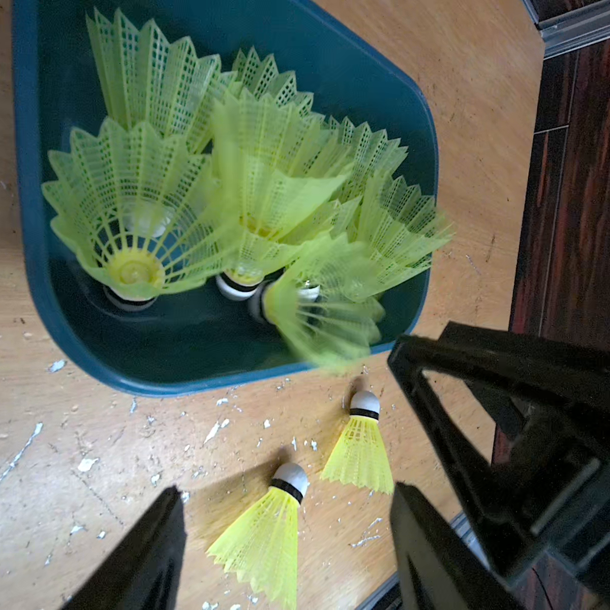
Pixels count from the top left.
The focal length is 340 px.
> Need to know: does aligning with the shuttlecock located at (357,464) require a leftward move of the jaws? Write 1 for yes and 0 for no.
0
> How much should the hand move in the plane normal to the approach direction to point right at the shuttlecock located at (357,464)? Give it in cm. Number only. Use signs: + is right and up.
[6.5, -14.7]
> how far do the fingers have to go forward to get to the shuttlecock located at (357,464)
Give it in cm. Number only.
13.4
